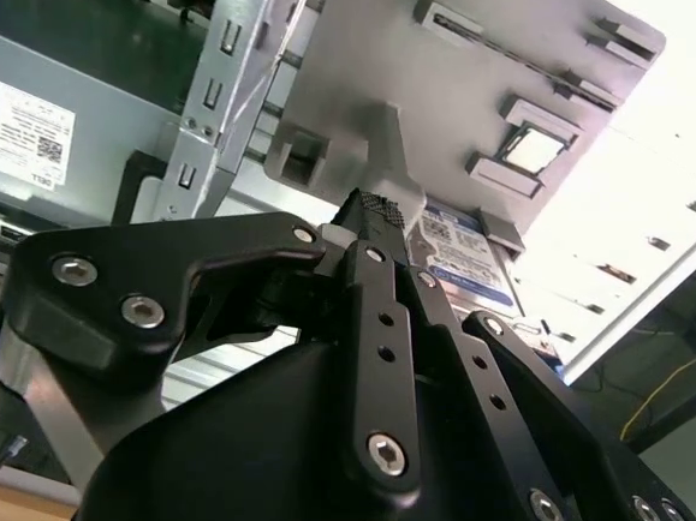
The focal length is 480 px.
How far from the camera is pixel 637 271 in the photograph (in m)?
0.42

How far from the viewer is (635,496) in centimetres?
8.2

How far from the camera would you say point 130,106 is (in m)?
0.19

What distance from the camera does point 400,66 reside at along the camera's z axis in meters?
0.33

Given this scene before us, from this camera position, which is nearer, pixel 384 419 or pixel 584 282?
pixel 384 419

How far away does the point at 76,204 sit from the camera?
219mm

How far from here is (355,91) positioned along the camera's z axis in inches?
13.24

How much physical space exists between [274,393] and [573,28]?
0.33 meters

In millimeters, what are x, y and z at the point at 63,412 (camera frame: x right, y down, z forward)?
(-40, 21, 66)

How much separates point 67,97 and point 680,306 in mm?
1686

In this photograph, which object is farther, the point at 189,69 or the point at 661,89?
the point at 661,89

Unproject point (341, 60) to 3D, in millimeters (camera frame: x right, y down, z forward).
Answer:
(-4, -138, 325)

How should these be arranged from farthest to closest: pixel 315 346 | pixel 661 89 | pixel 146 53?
pixel 661 89
pixel 146 53
pixel 315 346

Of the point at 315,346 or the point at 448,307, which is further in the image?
the point at 448,307

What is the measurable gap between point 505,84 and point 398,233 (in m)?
0.23

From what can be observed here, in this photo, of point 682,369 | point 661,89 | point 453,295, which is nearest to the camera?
point 453,295

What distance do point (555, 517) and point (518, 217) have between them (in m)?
0.35

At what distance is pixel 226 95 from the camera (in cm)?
17.5

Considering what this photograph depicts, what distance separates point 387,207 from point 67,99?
0.466ft

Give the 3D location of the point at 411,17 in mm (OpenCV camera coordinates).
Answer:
(42, -160, 308)

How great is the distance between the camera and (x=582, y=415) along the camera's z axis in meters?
0.10

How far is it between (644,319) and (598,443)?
64.98 inches

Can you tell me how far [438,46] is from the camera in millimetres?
317
